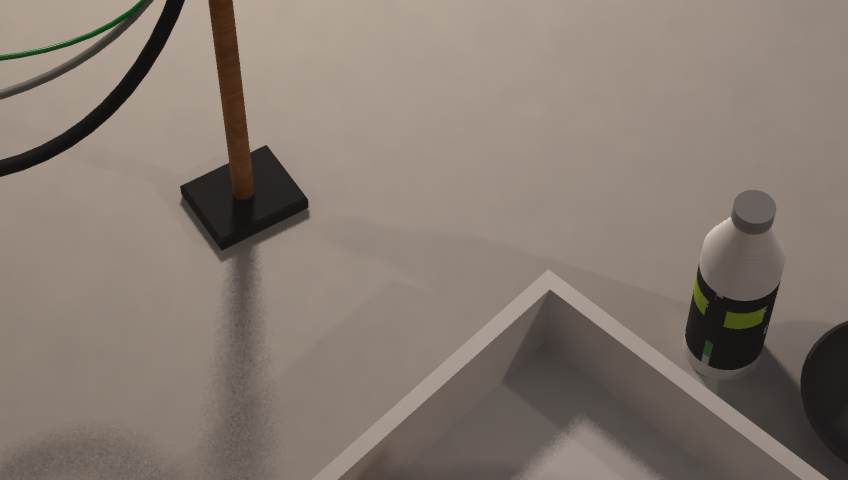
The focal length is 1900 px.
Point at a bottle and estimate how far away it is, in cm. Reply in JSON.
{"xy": [735, 290], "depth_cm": 136.8}
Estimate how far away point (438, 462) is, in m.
1.417
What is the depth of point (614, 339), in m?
1.399
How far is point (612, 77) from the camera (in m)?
1.648
